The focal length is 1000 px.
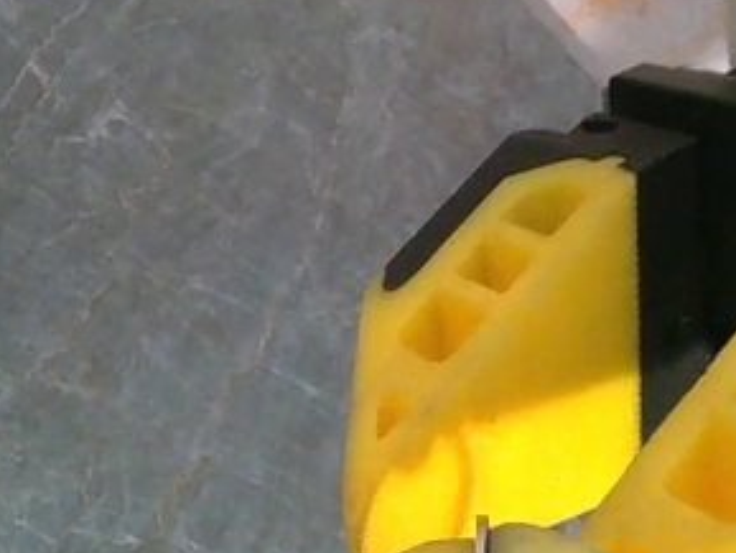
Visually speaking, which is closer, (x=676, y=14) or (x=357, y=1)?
(x=357, y=1)

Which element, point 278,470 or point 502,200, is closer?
point 502,200

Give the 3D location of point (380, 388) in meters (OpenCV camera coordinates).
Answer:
(0.002, 0.014, 0.129)

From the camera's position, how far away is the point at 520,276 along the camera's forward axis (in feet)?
0.44

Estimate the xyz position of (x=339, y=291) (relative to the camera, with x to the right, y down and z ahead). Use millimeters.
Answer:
(-10, 6, 402)

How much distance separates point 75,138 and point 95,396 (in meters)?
0.10

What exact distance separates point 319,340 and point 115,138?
10.4cm

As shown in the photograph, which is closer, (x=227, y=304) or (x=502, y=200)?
(x=502, y=200)

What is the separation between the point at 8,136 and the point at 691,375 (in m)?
0.26

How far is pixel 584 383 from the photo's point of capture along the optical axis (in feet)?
0.47

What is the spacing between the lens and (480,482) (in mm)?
131

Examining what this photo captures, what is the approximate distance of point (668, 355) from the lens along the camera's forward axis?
0.16 m

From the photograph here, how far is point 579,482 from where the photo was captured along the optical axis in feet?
0.49

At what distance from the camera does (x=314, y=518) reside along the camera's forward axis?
34.0 centimetres

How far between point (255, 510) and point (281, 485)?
0.01m

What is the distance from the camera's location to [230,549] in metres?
0.32

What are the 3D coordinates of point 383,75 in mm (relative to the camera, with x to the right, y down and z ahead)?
(8, -101, 499)

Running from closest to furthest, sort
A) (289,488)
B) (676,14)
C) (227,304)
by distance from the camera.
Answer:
(289,488) → (227,304) → (676,14)

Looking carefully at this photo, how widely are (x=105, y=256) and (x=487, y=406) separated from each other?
9.45 inches

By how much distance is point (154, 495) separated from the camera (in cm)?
31.1

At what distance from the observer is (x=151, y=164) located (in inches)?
14.85

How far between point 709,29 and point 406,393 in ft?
1.99

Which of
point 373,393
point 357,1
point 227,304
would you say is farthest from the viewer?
point 357,1
